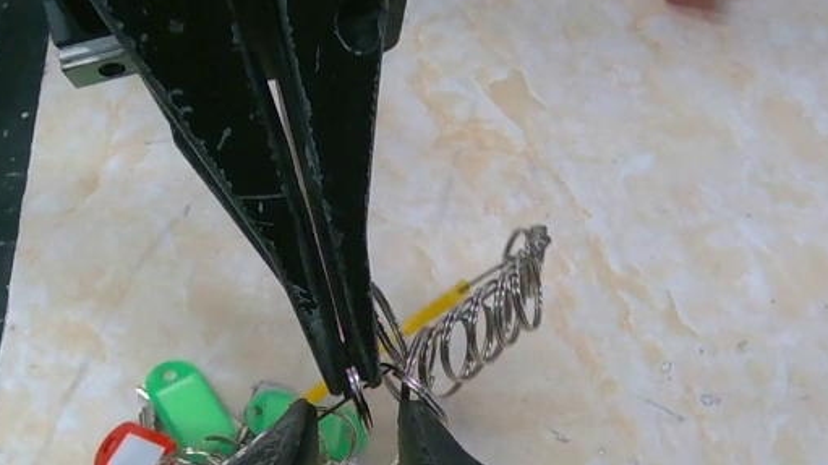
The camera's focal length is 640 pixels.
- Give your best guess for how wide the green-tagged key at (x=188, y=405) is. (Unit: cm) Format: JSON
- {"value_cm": 2.2}
